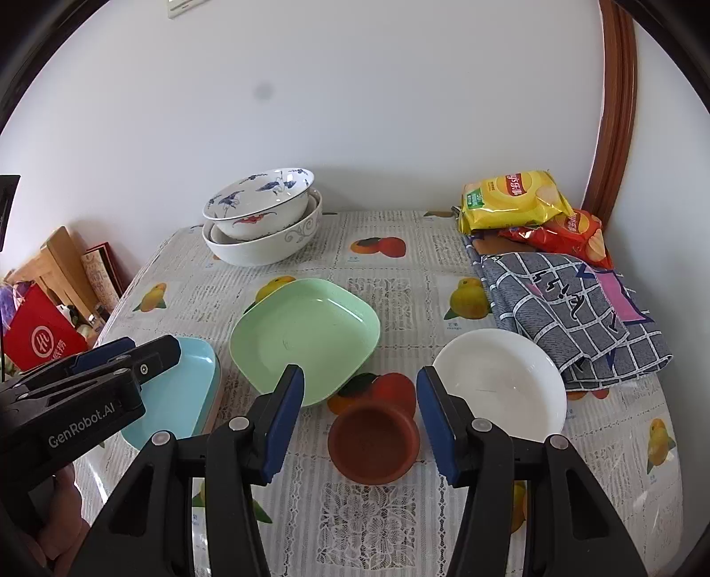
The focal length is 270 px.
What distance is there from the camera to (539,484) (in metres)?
0.05

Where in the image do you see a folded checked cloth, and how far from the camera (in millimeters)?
[573, 311], 263 millimeters

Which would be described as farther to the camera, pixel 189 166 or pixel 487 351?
pixel 189 166

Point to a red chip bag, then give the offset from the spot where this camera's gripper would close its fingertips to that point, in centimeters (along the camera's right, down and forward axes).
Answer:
[573,232], offset (33.2, -14.6, 19.5)

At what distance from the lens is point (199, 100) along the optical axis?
1.118 ft

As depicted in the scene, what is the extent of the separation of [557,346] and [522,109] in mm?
438

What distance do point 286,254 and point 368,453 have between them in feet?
0.91

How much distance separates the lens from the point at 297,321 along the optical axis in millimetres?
320

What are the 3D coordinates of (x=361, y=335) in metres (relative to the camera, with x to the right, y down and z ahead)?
(0.001, 0.036, 0.301)

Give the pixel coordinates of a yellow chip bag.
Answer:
(510,199)

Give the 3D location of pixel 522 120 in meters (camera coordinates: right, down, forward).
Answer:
(0.301, -0.339, 0.359)

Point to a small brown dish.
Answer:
(375,441)

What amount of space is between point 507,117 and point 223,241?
1.755ft

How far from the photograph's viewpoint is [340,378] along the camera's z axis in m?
0.27

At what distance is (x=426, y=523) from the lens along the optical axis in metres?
0.17

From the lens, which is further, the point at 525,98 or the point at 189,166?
the point at 189,166

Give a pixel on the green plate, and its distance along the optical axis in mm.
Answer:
(306,335), 306 mm

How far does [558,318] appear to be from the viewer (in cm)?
24.9

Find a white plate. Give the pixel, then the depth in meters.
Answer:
[503,377], 0.229 meters

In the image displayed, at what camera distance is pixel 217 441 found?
64mm

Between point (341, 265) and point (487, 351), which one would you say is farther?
point (341, 265)

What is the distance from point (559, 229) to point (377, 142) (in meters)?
0.34

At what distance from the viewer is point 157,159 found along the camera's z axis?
0.41m
